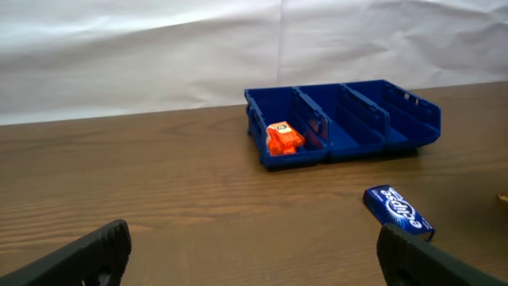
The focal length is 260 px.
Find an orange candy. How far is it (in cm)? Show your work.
Location: (283, 138)
Edge pixels: (266, 139), (303, 137)
Span in the image = sqrt((303 - 266)^2 + (139 - 137)^2) = 37 px
Actual span: about 5.9 cm
Depth = focal length * actual span / span in the image = 260 * 5.9 / 37 = 41.5 cm
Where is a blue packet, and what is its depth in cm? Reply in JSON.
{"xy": [398, 210], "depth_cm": 29.9}
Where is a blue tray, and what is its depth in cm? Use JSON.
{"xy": [361, 148], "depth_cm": 40.7}
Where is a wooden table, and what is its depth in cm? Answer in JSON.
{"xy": [158, 183], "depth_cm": 38.2}
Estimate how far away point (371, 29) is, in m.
0.584
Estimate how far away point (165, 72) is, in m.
0.548
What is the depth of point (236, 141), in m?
0.482
